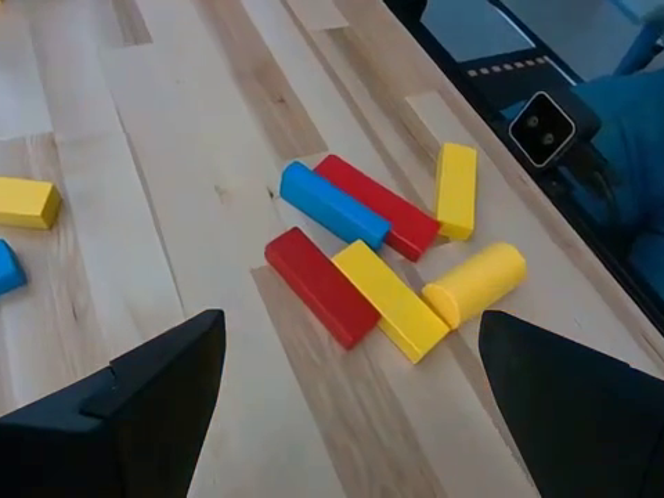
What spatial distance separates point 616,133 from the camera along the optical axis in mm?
683

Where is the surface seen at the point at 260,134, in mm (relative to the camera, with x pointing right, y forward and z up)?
(-52, 324, 83)

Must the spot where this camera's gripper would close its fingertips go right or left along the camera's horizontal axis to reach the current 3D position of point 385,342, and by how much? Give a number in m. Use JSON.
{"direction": "right", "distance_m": 0.025}

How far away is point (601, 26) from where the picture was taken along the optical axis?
2.04 metres

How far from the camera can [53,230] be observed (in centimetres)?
25.5

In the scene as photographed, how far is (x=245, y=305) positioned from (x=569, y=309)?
20.6cm

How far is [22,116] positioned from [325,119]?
0.21m

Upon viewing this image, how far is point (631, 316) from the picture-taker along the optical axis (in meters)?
0.30

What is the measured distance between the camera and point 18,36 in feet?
1.09

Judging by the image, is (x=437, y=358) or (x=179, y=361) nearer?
(x=179, y=361)

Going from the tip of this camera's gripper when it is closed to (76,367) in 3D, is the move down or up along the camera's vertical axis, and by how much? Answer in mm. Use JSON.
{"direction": "down", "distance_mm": 39}

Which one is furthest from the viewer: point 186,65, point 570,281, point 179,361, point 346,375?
point 186,65

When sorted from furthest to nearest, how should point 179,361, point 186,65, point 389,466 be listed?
point 186,65 > point 389,466 > point 179,361

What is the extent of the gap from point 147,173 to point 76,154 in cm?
4.8

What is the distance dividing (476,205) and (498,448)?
0.536 ft

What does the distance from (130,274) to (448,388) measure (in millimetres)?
190

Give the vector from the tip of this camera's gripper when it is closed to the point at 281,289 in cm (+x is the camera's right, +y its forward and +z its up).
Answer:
(-3.5, 15.3, -0.4)

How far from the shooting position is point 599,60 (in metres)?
1.89

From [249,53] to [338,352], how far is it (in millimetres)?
261

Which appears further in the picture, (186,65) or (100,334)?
(186,65)

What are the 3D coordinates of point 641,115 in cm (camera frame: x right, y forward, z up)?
(46.0, 68.5, 19.9)

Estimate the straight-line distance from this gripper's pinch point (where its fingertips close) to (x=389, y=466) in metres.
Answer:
0.14

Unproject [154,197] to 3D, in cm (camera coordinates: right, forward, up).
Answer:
(-11.3, 28.0, 3.3)

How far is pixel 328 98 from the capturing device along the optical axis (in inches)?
14.10

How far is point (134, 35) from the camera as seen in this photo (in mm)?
357

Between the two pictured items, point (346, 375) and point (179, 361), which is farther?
point (346, 375)

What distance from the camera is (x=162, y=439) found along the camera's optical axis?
2.80 inches
